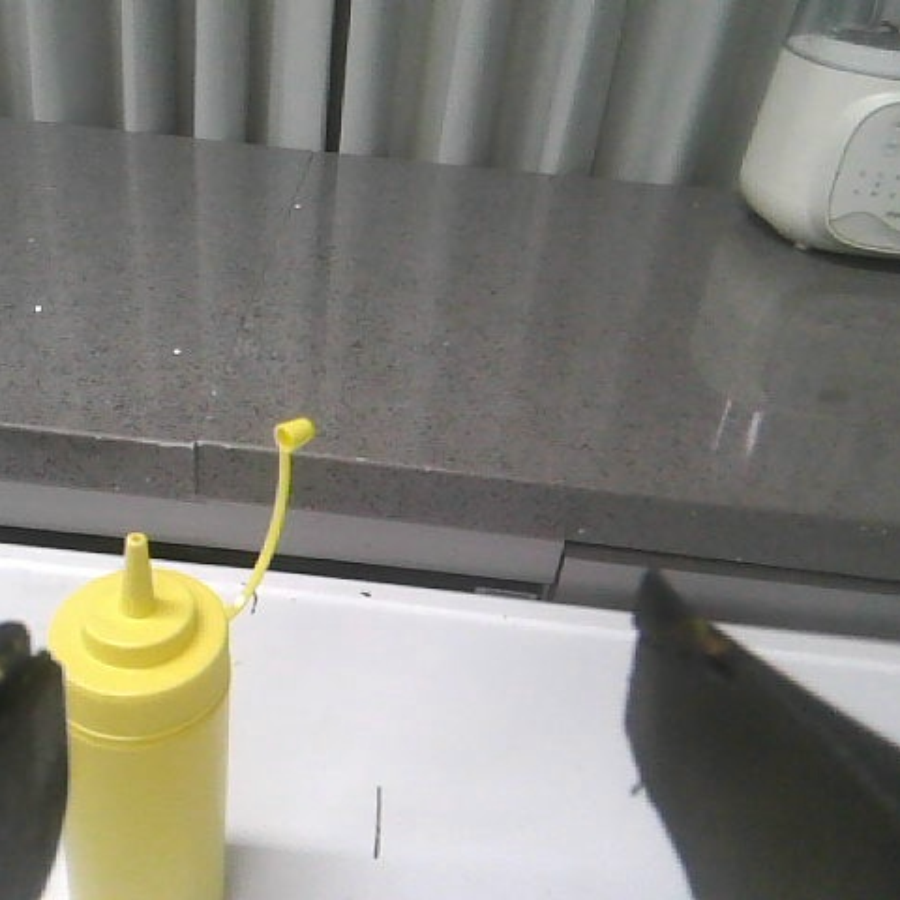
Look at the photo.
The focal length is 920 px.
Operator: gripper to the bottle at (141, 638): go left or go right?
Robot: left
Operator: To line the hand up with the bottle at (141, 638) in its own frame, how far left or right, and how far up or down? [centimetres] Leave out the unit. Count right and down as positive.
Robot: -6.1, 9.3
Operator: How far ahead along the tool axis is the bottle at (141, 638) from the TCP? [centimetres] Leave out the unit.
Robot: 15.2
